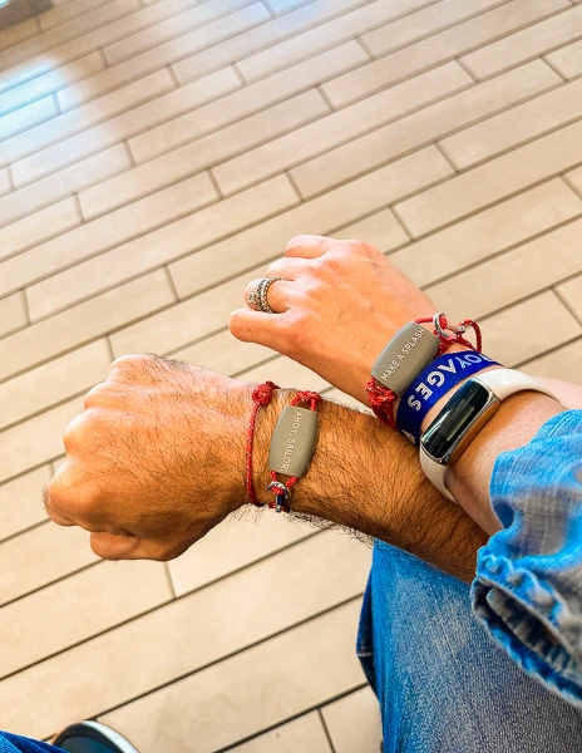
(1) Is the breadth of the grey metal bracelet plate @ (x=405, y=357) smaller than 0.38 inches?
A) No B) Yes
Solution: A)
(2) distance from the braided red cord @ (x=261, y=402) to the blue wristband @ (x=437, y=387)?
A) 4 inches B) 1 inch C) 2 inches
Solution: A)
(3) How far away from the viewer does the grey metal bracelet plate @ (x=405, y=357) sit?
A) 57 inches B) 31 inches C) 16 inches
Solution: C)
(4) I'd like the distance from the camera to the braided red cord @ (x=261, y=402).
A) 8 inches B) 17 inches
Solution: B)
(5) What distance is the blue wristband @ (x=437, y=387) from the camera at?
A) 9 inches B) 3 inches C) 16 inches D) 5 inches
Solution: C)
